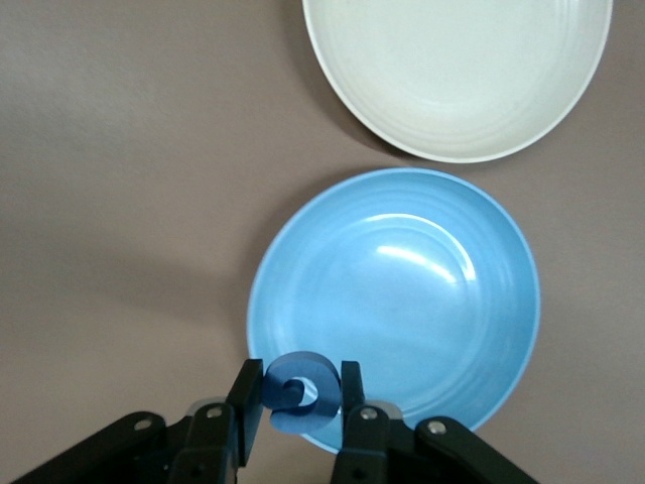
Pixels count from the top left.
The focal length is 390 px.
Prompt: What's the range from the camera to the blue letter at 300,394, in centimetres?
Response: 14.8 centimetres

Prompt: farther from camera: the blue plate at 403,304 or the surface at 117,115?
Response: The blue plate at 403,304

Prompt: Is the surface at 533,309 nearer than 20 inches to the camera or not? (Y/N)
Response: Y

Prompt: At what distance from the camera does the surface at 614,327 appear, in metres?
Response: 0.313 metres

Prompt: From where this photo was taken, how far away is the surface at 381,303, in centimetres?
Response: 27.2 centimetres

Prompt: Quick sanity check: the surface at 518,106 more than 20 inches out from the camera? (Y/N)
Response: N

